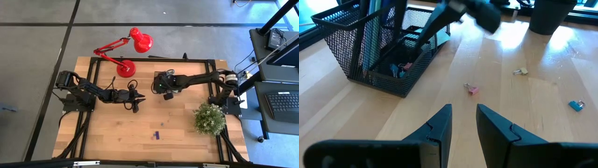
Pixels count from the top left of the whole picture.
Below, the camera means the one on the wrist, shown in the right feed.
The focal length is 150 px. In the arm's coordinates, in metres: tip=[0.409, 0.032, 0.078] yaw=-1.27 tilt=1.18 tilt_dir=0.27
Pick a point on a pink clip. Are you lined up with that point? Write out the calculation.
Pink clip: pixel (472, 89)
Spot straight below the gripper: (454, 158)
Error right in the image ≈ 0.031 m
Error up in the image ≈ 0.102 m
Image right, in the arm's axes = (cos(yaw), sin(yaw)) = (cos(-1.27), sin(-1.27)) = (0.296, -0.955)
Image up, in the arm's axes = (-sin(yaw), cos(yaw)) = (0.955, 0.296)
Move = error right × image right + error up × image up = 0.031 × (0.296, -0.955) + 0.102 × (0.955, 0.296) = (0.107, 0.001) m
New position = tip + move = (0.409, 0.032) + (0.107, 0.001) = (0.516, 0.033) m
Distance to move = √(0.107² + 0.001²) = 0.107 m
Lined up (within 0.02 m)? 0.107 ≥ 0.02, so no
